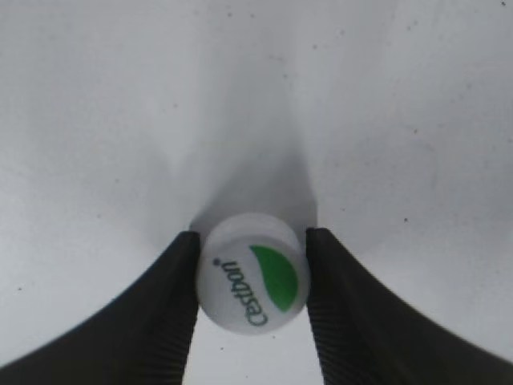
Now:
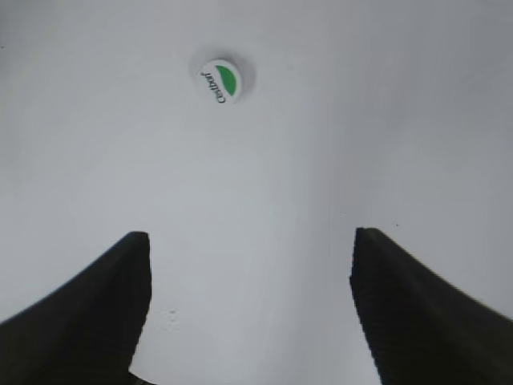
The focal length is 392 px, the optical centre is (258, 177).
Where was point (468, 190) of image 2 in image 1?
out of view
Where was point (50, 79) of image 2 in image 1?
out of view
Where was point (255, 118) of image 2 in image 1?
hidden
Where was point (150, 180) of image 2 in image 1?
out of view
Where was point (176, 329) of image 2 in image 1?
out of view
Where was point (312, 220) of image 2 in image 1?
out of view
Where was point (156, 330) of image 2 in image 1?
out of view
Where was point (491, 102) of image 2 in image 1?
out of view
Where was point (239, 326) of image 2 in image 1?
out of view
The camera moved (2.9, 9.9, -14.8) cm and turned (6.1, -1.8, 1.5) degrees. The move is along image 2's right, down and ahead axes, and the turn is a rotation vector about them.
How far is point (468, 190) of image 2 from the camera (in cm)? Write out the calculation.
In image 1: out of view, so can't triangulate
Depth ≈ 28.5 cm
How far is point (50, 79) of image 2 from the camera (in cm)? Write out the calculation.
In image 1: out of view, so can't triangulate
Depth ≈ 26.0 cm
